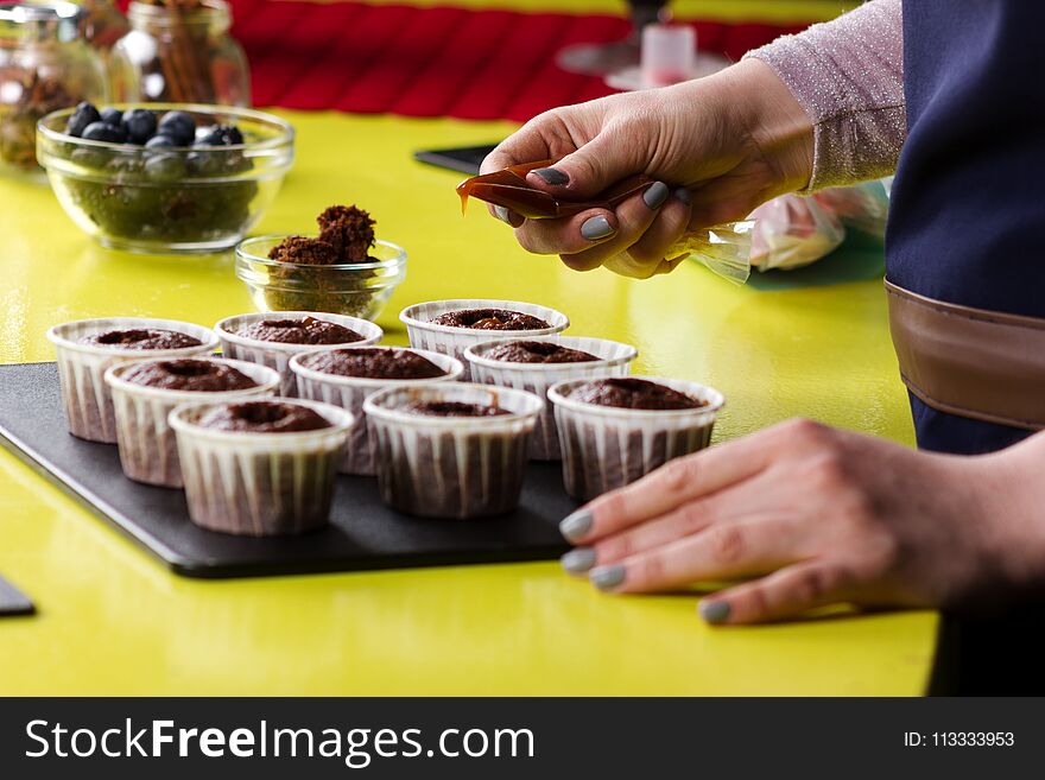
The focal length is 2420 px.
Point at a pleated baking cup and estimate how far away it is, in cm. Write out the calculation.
Position in the image: (260, 471)
Endpoints: (182, 471), (336, 471)
Size in the image = 336 - 182 = 154 px
Actual size: about 5.8 cm
Depth = focal length * actual size / size in the image = 2420 * 5.8 / 154 = 91.1 cm
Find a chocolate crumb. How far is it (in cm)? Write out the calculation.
Position in the image: (304, 252)
Endpoints: (272, 248), (336, 254)
Size in the image = sqrt((336 - 272)^2 + (254 - 248)^2) = 64 px
Actual size: about 3.1 cm
Depth = focal length * actual size / size in the image = 2420 * 3.1 / 64 = 117.2 cm
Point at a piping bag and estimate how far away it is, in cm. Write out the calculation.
Position in the image: (548, 205)
Endpoints: (462, 182), (749, 253)
Size in the image = sqrt((749 - 462)^2 + (253 - 182)^2) = 296 px
Actual size: about 13.9 cm
Depth = focal length * actual size / size in the image = 2420 * 13.9 / 296 = 113.6 cm
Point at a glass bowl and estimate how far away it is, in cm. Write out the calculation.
Position in the image: (168, 182)
Endpoints: (51, 186), (284, 175)
Size in the image = sqrt((284 - 51)^2 + (186 - 175)^2) = 233 px
Actual size: about 12.5 cm
Depth = focal length * actual size / size in the image = 2420 * 12.5 / 233 = 129.8 cm
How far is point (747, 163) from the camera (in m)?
1.184
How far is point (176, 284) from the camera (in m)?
1.255
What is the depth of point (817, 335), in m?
1.243
